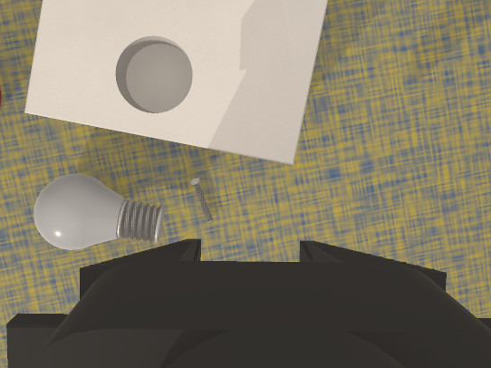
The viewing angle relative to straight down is 10 deg.
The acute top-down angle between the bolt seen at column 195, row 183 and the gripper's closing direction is 68 deg.
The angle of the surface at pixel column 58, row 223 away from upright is 83 deg.
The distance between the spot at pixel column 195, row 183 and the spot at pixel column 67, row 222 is 6 centimetres.
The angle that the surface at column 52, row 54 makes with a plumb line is 90 deg.
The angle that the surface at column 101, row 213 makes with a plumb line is 60 deg.
